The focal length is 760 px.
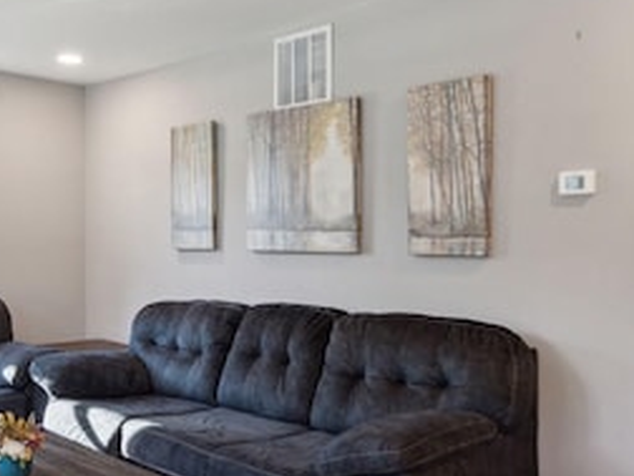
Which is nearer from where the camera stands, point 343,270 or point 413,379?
point 413,379

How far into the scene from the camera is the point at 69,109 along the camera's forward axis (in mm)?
5466

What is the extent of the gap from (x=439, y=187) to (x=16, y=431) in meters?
2.07

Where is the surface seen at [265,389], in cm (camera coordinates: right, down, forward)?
(-27, 73, 370)

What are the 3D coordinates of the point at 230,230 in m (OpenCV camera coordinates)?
(-0.55, -0.05, 4.58)

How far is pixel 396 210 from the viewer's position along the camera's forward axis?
12.3 ft

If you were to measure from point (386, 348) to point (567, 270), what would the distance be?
2.64ft

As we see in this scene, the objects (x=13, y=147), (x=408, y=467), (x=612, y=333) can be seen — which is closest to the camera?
(x=408, y=467)

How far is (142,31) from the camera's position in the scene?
4.19 metres

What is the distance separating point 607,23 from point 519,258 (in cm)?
99

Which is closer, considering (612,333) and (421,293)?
(612,333)

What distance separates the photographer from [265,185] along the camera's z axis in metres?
4.30

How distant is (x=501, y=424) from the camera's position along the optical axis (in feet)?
9.99

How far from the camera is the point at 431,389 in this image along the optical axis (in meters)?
3.21

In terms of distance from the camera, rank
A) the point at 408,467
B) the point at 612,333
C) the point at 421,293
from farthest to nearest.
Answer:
the point at 421,293
the point at 612,333
the point at 408,467

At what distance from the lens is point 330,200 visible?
396cm

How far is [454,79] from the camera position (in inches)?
138

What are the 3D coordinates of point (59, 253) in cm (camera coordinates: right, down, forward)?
(-192, 11, 540)

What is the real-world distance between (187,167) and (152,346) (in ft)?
3.84

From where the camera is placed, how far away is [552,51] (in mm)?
3249

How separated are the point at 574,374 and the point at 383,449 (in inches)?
41.4

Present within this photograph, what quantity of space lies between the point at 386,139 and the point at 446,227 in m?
0.59

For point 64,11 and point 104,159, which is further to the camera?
point 104,159
